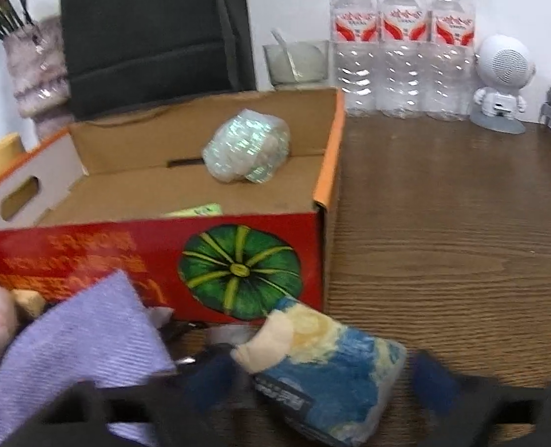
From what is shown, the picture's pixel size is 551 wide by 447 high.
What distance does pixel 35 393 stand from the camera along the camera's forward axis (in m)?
0.123

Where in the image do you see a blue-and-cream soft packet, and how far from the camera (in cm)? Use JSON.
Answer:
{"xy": [337, 381], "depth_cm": 12.8}

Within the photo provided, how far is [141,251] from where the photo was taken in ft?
0.557

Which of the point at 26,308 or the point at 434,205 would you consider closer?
the point at 26,308

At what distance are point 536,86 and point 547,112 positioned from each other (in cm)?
4.3

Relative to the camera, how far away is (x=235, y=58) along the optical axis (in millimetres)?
424

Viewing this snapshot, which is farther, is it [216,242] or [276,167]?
[276,167]

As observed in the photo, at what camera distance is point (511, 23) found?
0.390m

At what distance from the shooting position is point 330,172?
0.168m

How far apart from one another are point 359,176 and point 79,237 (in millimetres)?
238

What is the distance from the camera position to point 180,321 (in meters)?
0.197

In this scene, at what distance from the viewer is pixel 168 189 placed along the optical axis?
0.351 metres

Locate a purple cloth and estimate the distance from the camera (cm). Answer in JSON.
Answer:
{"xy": [76, 346], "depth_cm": 14.0}

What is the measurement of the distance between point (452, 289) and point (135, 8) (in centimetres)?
46.7

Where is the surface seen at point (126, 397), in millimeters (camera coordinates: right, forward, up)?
(-38, 78, -41)

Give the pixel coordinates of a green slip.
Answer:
[197, 209]

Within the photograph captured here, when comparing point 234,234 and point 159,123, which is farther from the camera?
point 159,123

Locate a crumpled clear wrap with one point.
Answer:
(249, 154)

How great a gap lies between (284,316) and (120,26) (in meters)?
0.444

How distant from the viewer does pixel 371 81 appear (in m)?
0.455

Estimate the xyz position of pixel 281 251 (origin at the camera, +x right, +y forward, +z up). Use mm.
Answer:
(2, 156, -12)
